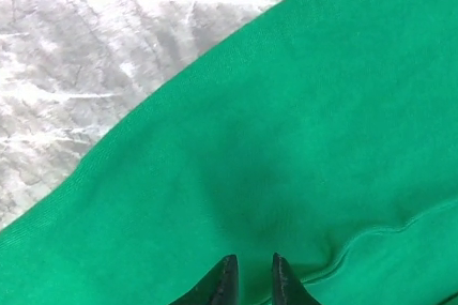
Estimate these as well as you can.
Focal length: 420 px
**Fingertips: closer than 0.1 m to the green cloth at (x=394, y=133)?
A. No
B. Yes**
B

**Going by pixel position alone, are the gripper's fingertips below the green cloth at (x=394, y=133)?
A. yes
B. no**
A

